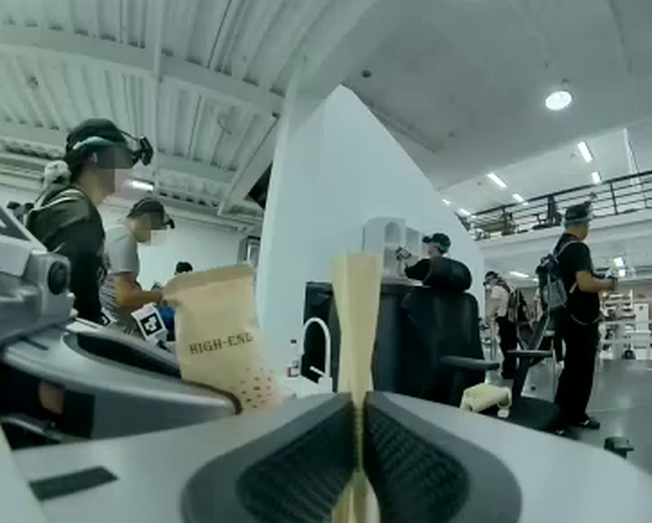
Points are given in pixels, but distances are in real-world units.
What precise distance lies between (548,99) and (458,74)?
189.5 cm

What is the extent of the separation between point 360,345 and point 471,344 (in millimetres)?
1476

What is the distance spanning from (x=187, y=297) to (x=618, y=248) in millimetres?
6538

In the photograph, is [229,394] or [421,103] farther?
[421,103]

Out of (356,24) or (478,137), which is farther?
(478,137)

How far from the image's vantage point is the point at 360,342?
0.107 meters

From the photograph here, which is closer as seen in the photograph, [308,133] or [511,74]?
[308,133]

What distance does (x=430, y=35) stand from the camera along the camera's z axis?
3.862 m

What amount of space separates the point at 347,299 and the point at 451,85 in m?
6.642

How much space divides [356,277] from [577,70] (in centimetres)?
700.2

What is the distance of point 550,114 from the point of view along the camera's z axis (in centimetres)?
443.0

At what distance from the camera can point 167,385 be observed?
0.108m

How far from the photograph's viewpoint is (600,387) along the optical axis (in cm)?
202.7

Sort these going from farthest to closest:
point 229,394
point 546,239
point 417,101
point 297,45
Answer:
point 417,101
point 546,239
point 297,45
point 229,394

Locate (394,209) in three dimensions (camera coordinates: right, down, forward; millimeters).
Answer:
(889, -694, 3464)

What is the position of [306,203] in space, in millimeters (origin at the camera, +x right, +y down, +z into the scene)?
(-130, -369, 1740)

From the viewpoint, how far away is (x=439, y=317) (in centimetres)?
130.4

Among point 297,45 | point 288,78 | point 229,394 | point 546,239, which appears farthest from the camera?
point 546,239

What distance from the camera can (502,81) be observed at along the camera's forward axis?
14.305ft

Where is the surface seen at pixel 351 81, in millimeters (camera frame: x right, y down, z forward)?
(454, -3943, 5340)

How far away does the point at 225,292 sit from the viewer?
13.7 cm

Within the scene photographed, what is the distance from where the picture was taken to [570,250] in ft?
4.734

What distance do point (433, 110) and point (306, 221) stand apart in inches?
228.37
